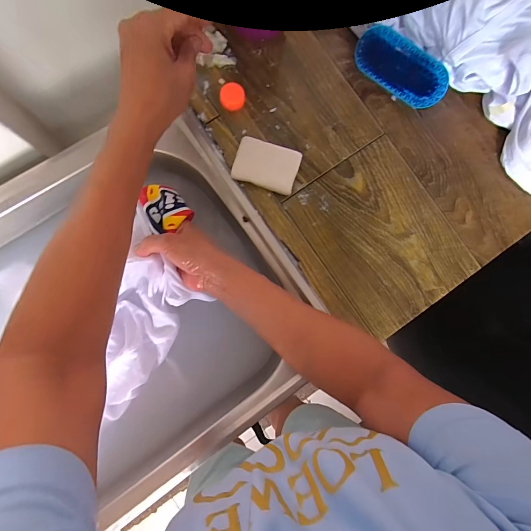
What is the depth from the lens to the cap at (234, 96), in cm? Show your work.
Edges: (232, 81), (232, 111)
Physical size across the line of sight ≈ 3.9 cm
Apparent size = 111 - 81 = 30 px
Focal length ≈ 300 px
Distance = focal length × physical size / apparent size = 300 × 3.9 / 30 = 39.0 cm
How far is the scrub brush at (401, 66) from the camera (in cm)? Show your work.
Edges: (360, 37), (442, 98)
Physical size across the line of sight ≈ 13.5 cm
Apparent size = √((442 - 360)² + (98 - 37)²) = 102 px
Distance = focal length × physical size / apparent size = 300 × 13.5 / 102 = 39.7 cm
